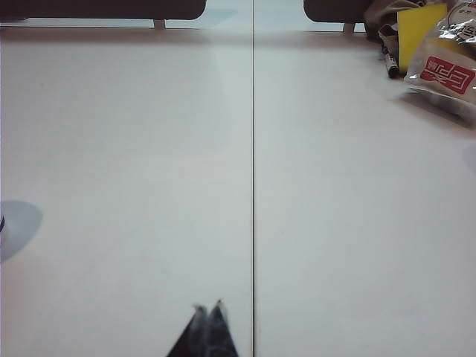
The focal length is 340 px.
Along the approach axis only, how far from the fingertips to the plastic packet at x=442, y=68? (Unit: cm) Leave out the unit. 37.2
Does the plastic packet at x=442, y=68 appear on the left or right relative to the tool tip? right
